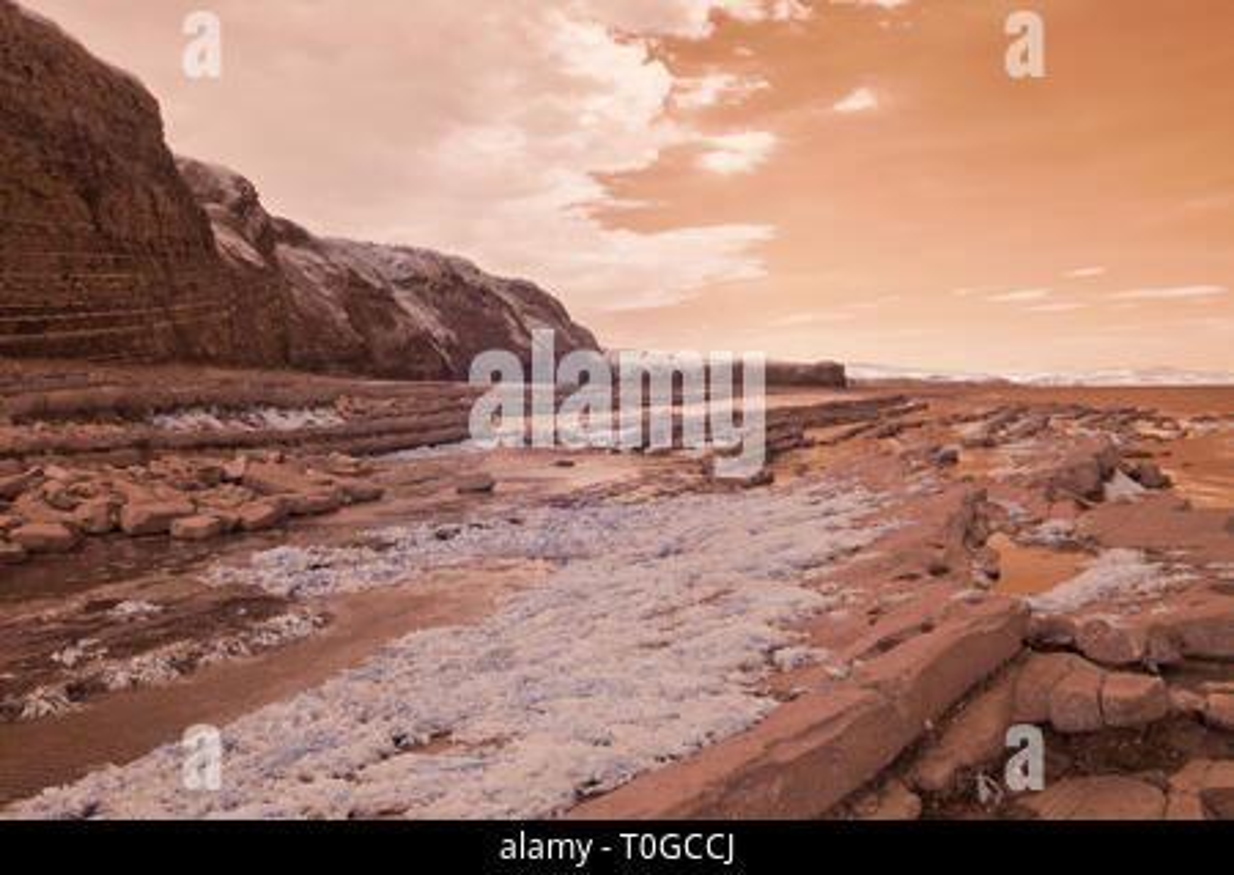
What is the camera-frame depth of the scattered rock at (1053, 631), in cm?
347.9
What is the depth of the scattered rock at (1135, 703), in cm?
274.2
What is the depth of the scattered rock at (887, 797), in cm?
242.9
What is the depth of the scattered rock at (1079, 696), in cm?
280.3
